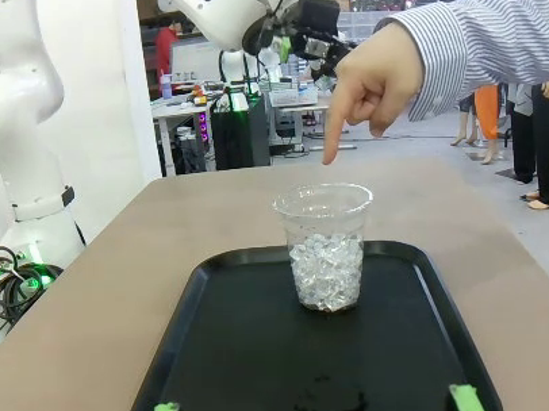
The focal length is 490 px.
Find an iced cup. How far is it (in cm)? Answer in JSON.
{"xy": [321, 235], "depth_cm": 40.6}
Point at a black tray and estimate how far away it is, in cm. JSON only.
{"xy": [296, 398], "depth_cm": 34.5}
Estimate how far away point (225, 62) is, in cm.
338.4
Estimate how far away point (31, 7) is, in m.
0.706
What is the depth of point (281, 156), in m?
4.026
